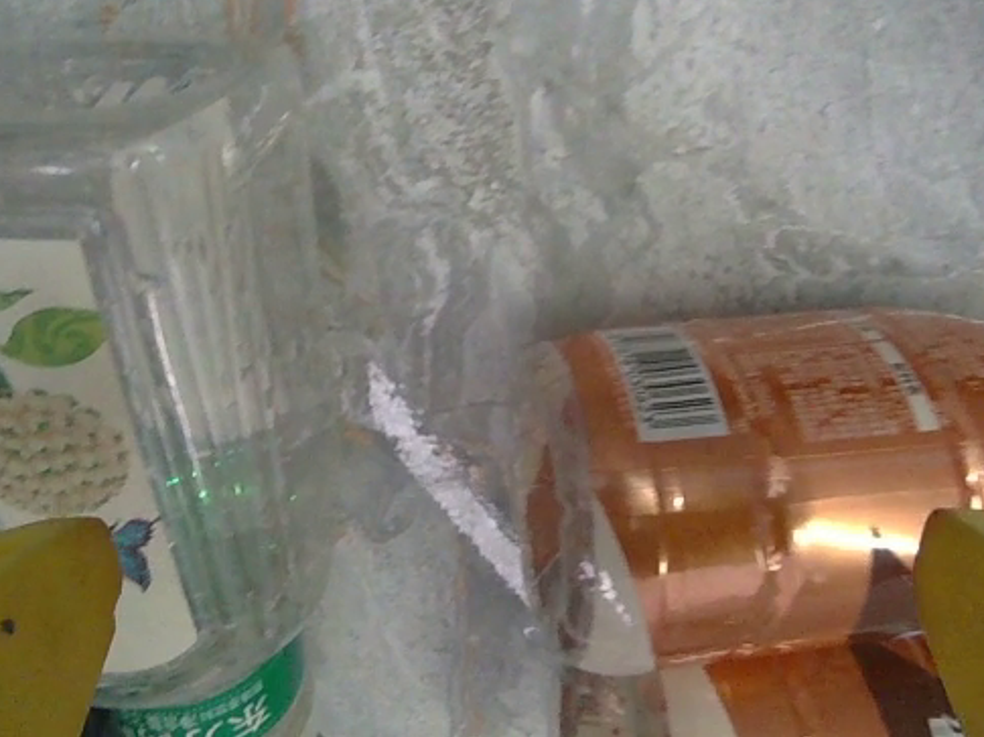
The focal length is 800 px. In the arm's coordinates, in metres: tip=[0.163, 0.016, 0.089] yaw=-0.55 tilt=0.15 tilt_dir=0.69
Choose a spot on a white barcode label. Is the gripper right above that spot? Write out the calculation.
White barcode label: pixel (668, 380)
Going straight down, the gripper lands at: (493, 308)
Offset right in the image ≈ 0.027 m
Offset up in the image ≈ 0.005 m (measured parallel to the ground, though from here the point appears below the landing spot)
Image right, in the arm's axes = (cos(yaw), sin(yaw)) = (cos(-0.55), sin(-0.55)) = (0.853, -0.523)
Image up, in the arm's axes = (-sin(yaw), cos(yaw)) = (0.523, 0.853)
Move = offset right × image right + offset up × image up = 0.027 × (0.853, -0.523) + 0.005 × (0.523, 0.853) = (0.026, -0.010) m
New position = tip + move = (0.163, 0.016) + (0.026, -0.010) = (0.189, 0.006) m
Length of the move = √(0.026² + (-0.010)²) = 0.028 m
Lined up (within 0.02 m)? 0.028 ≥ 0.02, so no
